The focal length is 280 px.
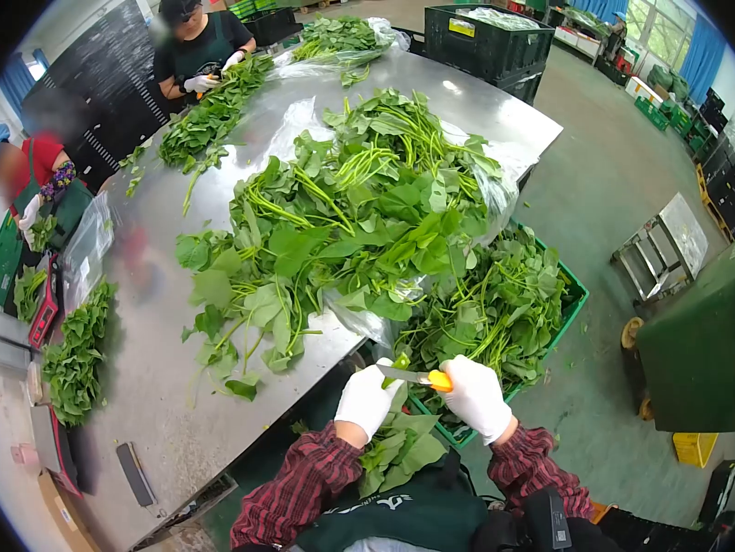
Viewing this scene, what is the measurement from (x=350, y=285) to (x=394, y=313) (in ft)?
0.294

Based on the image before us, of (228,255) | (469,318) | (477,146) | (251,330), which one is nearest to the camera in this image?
(228,255)

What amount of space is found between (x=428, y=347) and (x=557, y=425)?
42.47 inches

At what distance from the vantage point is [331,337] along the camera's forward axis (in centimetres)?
47.6

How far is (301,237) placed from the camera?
1.367 feet

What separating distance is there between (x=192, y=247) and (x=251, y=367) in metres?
0.256

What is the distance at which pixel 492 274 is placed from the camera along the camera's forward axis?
0.641m

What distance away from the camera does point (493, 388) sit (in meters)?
0.333

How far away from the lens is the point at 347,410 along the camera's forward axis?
0.331 metres

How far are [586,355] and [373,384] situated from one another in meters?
1.426

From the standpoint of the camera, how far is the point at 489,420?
0.303 meters

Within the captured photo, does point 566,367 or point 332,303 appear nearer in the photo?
point 332,303

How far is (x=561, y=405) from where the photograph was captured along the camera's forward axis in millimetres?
1061

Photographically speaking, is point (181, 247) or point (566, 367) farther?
point (566, 367)

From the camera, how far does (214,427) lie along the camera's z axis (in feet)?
1.404

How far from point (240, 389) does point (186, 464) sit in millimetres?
242

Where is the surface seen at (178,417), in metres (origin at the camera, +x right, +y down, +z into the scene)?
(-0.402, 0.289, 0.439)

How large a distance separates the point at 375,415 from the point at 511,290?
1.356 feet

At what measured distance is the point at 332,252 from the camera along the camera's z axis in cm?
45.2

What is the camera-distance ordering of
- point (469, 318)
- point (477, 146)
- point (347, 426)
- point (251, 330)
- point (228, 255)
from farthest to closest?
point (469, 318) > point (477, 146) > point (251, 330) > point (228, 255) > point (347, 426)

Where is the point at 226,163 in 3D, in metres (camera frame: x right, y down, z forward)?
(-0.414, -0.335, 0.709)

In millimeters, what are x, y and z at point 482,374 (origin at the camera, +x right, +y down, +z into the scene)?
(152, 129, 336)

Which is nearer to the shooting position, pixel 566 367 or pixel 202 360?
pixel 202 360
